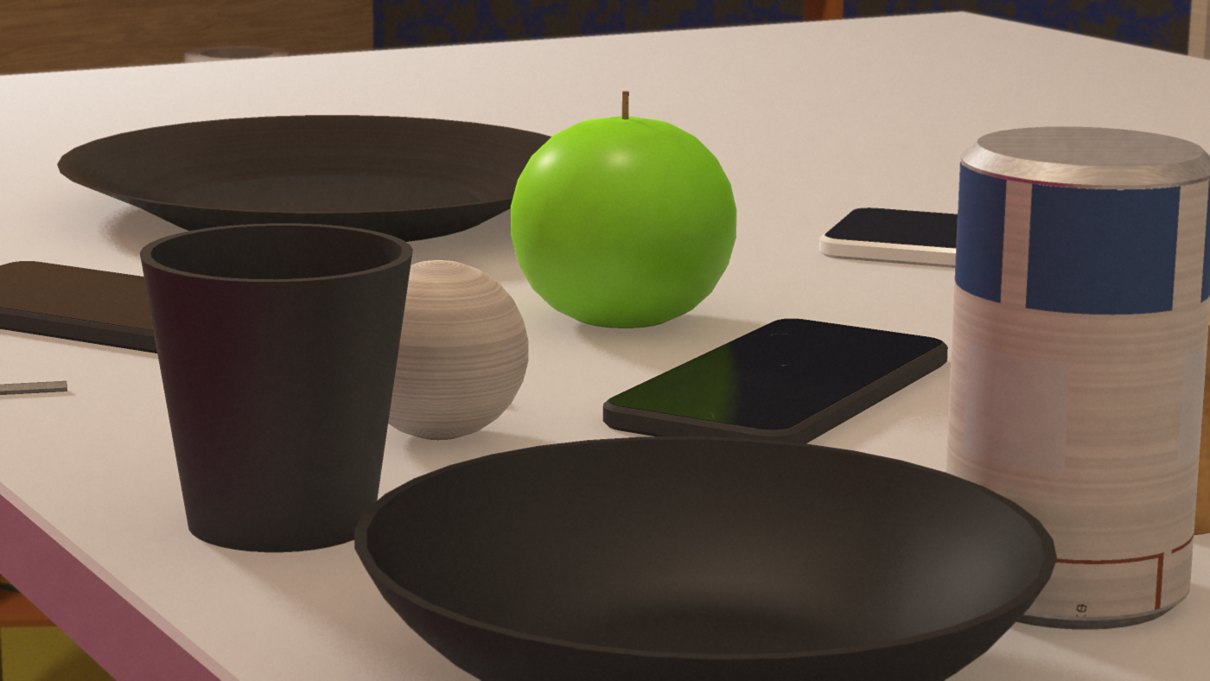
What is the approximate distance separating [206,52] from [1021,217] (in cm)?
228.1

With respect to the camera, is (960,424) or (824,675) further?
(960,424)

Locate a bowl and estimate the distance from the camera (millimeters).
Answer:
[703,563], 728 millimeters

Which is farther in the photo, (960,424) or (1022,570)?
(960,424)

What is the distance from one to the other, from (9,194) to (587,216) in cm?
37.8

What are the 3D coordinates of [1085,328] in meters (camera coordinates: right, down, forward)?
(0.120, -0.003, 0.689)

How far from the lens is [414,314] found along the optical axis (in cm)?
84.6

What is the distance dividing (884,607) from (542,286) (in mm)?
328

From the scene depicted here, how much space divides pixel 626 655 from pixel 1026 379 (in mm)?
162

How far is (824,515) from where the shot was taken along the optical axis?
0.73 m

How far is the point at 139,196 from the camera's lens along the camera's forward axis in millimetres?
1199

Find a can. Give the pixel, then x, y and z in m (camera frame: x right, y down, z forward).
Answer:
[1085, 356], at (0.121, 0.004, 0.691)

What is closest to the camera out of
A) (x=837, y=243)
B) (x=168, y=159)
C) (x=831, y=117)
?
(x=837, y=243)

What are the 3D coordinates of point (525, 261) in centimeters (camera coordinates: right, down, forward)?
(-2.9, -2.9, 100.3)

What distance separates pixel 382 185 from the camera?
1.26 meters

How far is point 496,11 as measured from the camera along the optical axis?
5.41 meters

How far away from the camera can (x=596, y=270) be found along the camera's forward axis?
982 millimetres

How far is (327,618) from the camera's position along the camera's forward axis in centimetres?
71.4

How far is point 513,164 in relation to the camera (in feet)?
4.13
